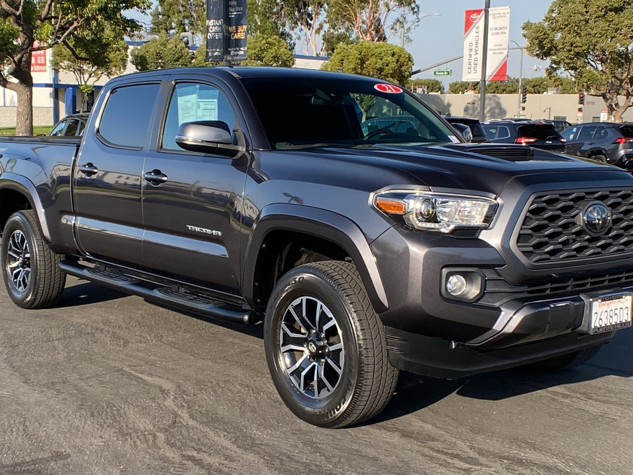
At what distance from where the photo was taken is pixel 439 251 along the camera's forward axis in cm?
378

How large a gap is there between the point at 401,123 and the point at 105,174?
207 cm

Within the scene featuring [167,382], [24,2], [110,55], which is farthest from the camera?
[110,55]

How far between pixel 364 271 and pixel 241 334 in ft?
7.81

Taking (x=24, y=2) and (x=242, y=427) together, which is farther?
(x=24, y=2)

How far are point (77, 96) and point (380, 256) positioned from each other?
64493mm

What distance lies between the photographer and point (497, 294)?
3.83m

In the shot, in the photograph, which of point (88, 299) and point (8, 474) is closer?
point (8, 474)

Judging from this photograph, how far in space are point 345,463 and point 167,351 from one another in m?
2.19

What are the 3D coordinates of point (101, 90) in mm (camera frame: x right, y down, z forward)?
(-1618, -1106, 6357)

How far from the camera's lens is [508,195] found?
389 centimetres

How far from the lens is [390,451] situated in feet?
13.1

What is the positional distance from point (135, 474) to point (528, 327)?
187 cm

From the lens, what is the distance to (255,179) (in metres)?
4.68

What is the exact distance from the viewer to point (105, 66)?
26.6 m

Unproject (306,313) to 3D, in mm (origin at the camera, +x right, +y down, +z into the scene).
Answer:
(-50, 397, 4387)

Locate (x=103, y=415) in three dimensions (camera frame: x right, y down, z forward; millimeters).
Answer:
(-1126, 941, 4464)

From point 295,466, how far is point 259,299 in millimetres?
1236

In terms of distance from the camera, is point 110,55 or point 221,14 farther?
point 110,55

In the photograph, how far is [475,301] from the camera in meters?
3.80

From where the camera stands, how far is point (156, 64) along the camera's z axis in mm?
62725

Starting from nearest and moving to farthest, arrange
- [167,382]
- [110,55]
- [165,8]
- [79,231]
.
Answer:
1. [167,382]
2. [79,231]
3. [110,55]
4. [165,8]

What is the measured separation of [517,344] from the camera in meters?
3.99
